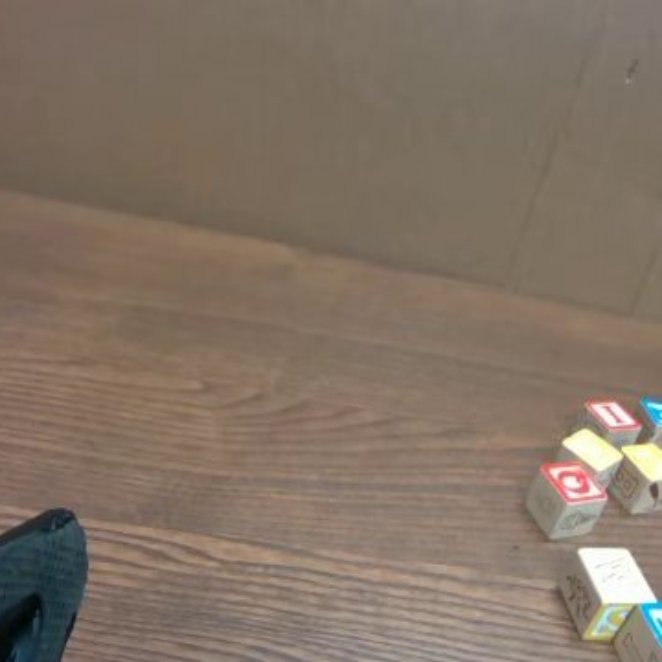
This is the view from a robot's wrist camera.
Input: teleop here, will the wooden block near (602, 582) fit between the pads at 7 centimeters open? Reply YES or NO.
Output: YES
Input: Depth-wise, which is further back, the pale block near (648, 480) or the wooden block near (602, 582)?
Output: the pale block
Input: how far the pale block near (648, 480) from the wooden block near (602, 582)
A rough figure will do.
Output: 10 centimeters
